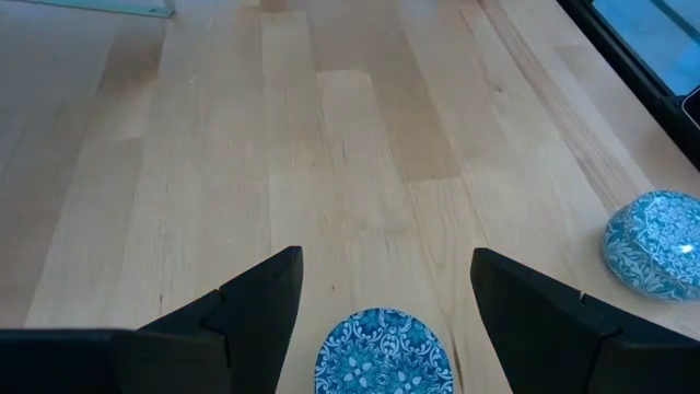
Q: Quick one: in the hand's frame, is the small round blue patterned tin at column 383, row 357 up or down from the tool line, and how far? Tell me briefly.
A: Move 0.07 meters down.
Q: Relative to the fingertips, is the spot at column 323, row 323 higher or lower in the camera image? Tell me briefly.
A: In the camera image, the spot at column 323, row 323 appears lower than the fingertips.
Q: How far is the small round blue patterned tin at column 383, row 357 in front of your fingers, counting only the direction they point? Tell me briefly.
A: Still 0.03 meters.
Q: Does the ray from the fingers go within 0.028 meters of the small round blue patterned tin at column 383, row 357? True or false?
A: false
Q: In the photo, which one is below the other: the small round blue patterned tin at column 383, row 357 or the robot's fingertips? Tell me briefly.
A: In the photo, the small round blue patterned tin at column 383, row 357 is below the robot's fingertips.
